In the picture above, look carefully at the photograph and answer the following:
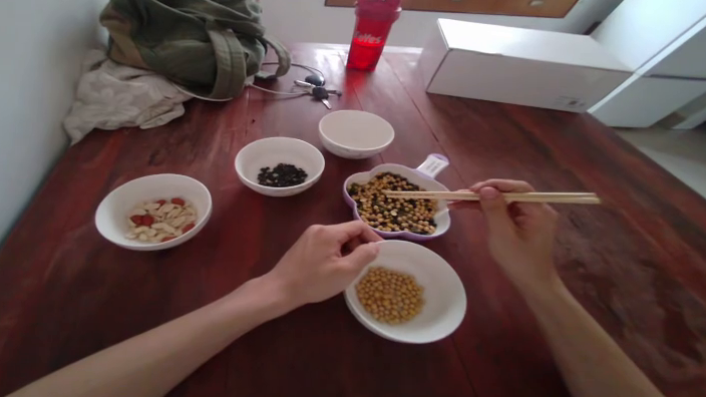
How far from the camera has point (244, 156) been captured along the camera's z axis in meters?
0.414

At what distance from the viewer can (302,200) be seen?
44.7 cm

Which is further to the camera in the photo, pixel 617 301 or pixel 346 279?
pixel 617 301

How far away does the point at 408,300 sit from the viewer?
1.261 feet

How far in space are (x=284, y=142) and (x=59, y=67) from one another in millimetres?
385

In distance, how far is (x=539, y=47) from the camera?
65.4 cm

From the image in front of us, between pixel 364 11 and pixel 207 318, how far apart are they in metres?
0.717

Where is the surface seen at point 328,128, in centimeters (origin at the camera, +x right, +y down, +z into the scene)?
(-3.9, -14.4, 47.5)

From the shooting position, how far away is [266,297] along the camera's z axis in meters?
0.309

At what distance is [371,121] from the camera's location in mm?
498

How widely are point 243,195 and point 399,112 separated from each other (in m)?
0.379

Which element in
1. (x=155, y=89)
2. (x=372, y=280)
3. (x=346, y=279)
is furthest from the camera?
(x=155, y=89)

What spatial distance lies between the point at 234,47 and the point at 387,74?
374mm

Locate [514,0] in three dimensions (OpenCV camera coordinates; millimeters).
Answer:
(981, -1586, 1844)

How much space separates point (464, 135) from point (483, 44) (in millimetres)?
257

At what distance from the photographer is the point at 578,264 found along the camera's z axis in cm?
48.1

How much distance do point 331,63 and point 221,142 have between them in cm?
42.1

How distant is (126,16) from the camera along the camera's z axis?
412mm

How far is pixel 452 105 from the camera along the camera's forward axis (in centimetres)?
66.5

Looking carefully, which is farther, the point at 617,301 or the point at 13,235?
the point at 617,301

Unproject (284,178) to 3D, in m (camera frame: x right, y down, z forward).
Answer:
(-0.099, -0.040, 0.448)

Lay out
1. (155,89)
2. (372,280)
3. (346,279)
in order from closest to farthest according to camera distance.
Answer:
(346,279) → (372,280) → (155,89)
